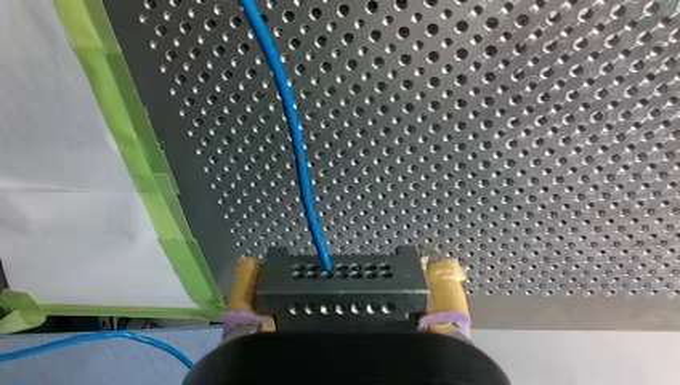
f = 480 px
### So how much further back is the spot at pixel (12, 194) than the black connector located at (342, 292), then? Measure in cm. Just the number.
42.9

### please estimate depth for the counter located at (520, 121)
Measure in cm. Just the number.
37.9

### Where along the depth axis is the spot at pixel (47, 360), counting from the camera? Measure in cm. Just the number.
69.5

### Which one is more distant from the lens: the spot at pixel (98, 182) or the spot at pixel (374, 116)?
spot at pixel (98, 182)

